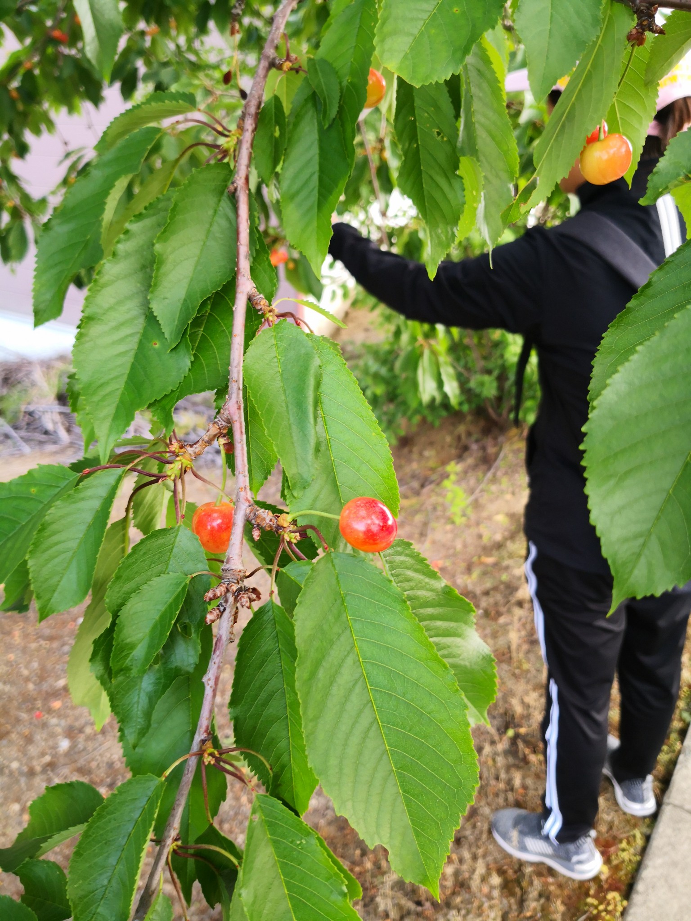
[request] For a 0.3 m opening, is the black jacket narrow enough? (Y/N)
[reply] N.
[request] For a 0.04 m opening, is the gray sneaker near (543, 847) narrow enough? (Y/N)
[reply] N.
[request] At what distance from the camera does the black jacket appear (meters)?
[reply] About 1.61 m.
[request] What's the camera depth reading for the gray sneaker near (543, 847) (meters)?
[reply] I'd estimate 1.84 m.
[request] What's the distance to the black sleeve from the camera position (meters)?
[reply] 1.69 m.
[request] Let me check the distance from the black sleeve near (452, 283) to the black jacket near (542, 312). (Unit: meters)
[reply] My estimate is 0.19 m.
